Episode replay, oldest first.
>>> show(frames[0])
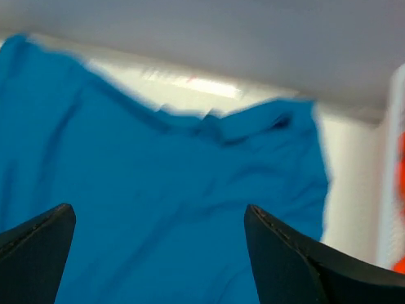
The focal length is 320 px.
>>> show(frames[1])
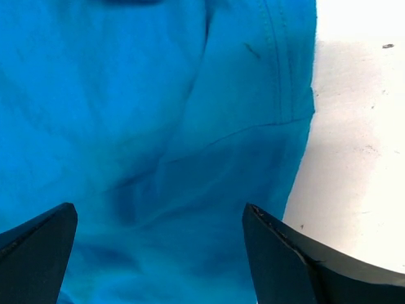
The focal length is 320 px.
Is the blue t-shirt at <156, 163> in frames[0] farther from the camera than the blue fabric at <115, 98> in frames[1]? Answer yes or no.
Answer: yes
